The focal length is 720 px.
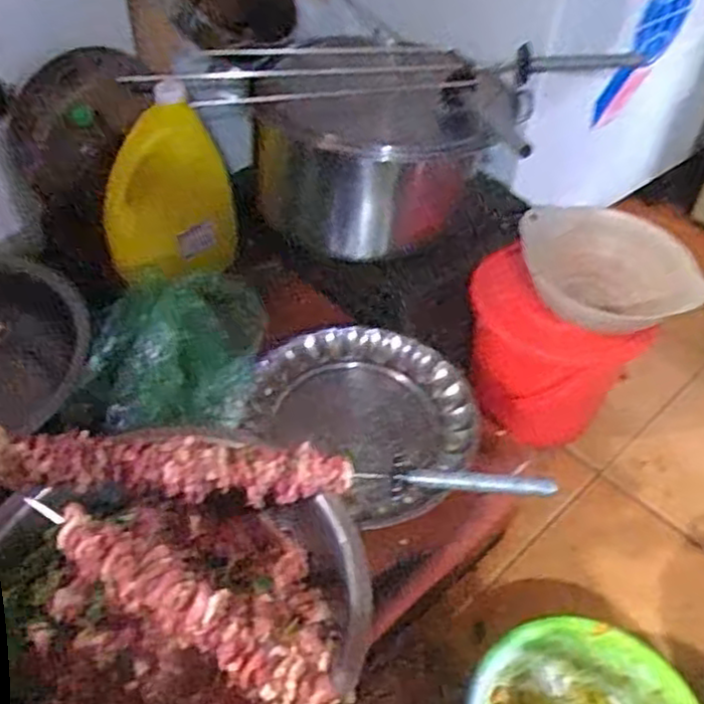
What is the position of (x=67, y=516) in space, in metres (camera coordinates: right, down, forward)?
(-0.238, 0.138, 0.605)

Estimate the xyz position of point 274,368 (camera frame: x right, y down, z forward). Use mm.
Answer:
(-106, 23, 985)

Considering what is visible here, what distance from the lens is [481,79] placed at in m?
1.013

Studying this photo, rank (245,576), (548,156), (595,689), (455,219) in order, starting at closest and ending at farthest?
(245,576)
(595,689)
(455,219)
(548,156)

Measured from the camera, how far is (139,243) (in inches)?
41.03

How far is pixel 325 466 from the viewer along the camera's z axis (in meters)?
0.756

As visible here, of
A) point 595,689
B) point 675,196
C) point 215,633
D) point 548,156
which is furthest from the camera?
point 675,196

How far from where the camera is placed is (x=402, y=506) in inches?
34.47

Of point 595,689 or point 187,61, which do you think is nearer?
point 595,689

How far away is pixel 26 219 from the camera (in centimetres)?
107.9

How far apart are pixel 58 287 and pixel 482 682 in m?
0.802

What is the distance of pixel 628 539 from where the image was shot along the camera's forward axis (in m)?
1.030

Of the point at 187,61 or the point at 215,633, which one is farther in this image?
the point at 187,61

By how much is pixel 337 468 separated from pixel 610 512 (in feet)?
1.608

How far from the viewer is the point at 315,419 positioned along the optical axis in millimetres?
984

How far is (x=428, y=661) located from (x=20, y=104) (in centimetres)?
98.0

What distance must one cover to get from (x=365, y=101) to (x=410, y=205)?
15.9 centimetres

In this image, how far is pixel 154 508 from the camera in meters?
0.807

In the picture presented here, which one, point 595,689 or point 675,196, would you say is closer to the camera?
point 595,689

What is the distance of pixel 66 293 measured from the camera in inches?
42.74

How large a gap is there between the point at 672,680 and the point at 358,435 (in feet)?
1.566

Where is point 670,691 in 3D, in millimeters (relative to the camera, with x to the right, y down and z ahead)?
(375, 400, 851)

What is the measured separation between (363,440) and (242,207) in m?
0.436
